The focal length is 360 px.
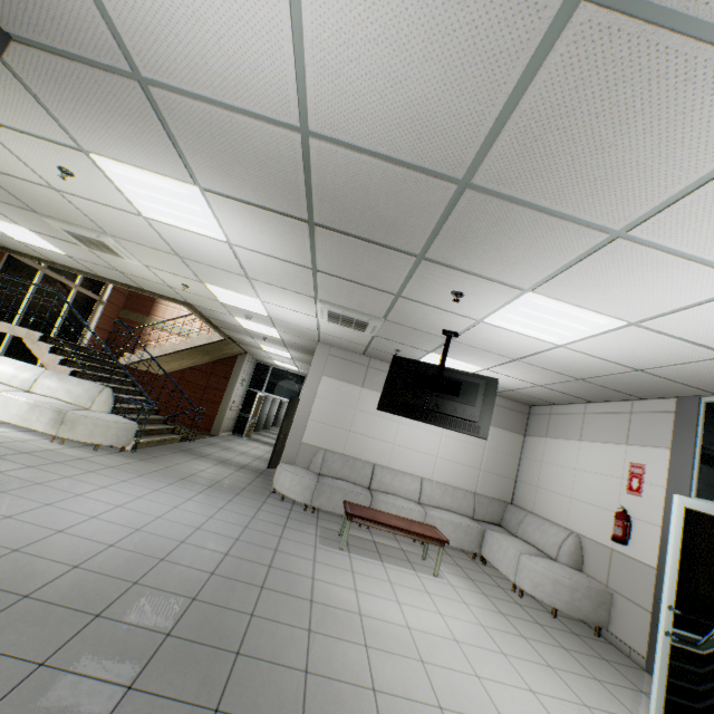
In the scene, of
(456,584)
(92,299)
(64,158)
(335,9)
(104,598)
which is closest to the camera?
(335,9)

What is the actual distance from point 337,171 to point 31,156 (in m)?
3.21

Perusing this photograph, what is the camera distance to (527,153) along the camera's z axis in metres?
1.83

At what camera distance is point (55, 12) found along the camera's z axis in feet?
5.98

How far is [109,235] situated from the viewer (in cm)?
498

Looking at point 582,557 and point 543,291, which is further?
point 582,557

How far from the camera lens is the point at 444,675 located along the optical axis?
9.66 feet

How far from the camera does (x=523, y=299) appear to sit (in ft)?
11.0

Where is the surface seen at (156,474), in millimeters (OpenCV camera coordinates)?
(-3453, 2030, 6156)

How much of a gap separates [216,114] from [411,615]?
4.76 meters

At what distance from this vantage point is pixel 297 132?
2.15 metres

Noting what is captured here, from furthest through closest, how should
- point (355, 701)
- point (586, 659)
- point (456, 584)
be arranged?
point (456, 584) → point (586, 659) → point (355, 701)

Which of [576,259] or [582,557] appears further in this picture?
[582,557]

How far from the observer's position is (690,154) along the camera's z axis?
5.24 feet

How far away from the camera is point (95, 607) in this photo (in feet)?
8.34

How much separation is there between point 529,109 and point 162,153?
2575mm

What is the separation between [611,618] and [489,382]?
3538 mm

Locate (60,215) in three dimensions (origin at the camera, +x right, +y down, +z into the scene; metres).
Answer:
(-3.96, -1.89, 4.77)

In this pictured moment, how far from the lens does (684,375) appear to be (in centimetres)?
398

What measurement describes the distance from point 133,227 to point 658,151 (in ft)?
16.5

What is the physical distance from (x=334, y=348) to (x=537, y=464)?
490 centimetres

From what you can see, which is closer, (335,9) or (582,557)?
(335,9)

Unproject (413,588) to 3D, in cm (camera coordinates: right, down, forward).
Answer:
(72, 294, 453)
